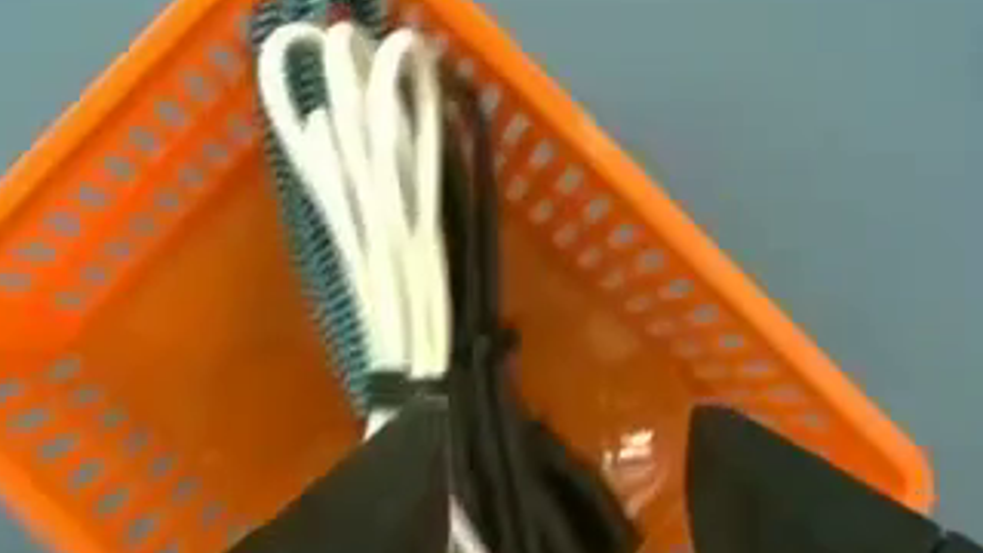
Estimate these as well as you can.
What up/down adjustment of the end effector, in its own frame, centers it on the basket near (44, 213)? [m] Answer: up: 0.005 meters
Does the basket near (44, 213) lie left or right of the jaws? Answer: left
Along the tool's pointing axis, how far past the tip is the basket near (44, 213)? [m] Answer: 0.073 meters
